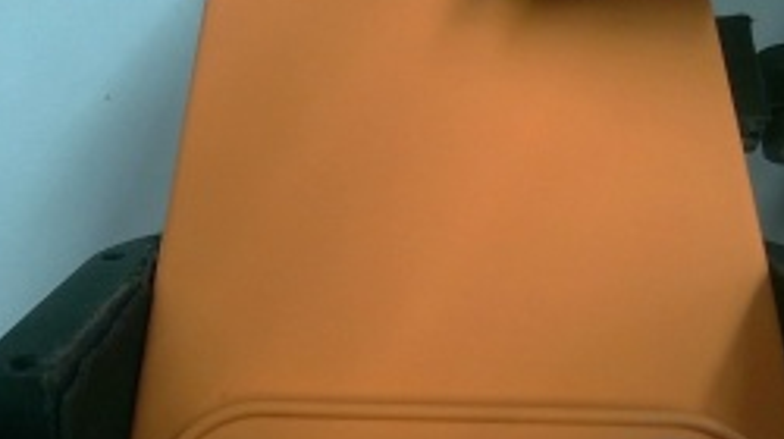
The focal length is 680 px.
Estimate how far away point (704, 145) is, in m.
0.080
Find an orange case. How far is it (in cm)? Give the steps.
Location: (465, 302)
Edges: (167, 228), (757, 228)
Span in the image = 757 - 167 = 590 px
Physical span ~ 6.7 cm
Depth = focal length * physical span / span in the image = 680 * 6.7 / 590 = 7.7 cm
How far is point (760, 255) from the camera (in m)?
0.076
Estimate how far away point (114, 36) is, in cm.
17.8
